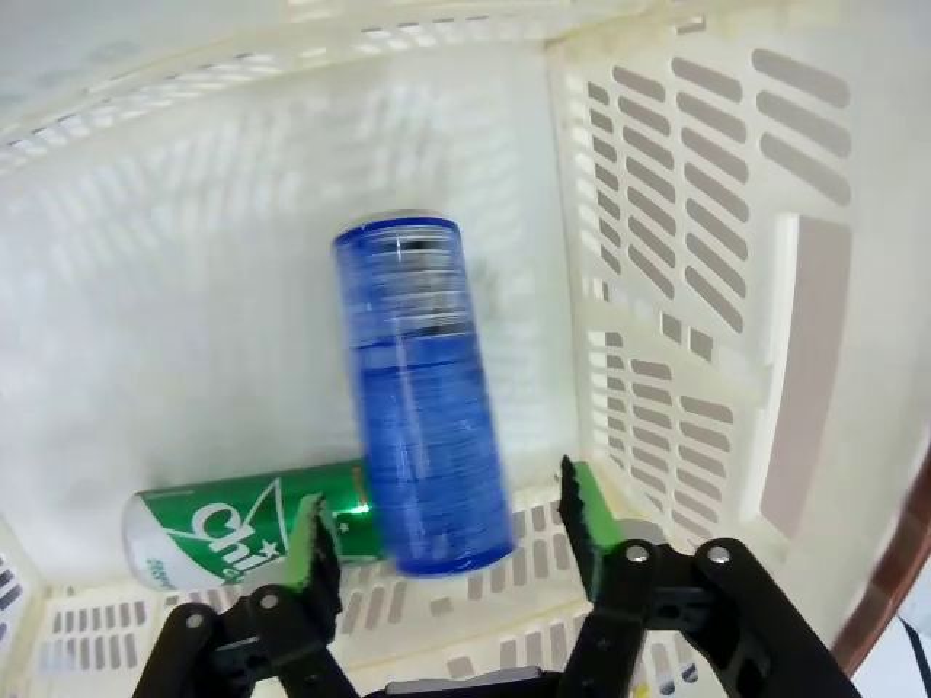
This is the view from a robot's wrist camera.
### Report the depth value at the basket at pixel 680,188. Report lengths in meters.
Looks like 0.160 meters.

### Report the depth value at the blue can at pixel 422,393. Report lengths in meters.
Looks like 0.201 meters.

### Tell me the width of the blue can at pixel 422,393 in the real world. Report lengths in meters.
0.052 meters, roughly.

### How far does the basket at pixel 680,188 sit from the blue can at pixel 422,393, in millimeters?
approx 119 millimeters

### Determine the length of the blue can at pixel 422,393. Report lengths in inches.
Best guess, 5.8 inches.

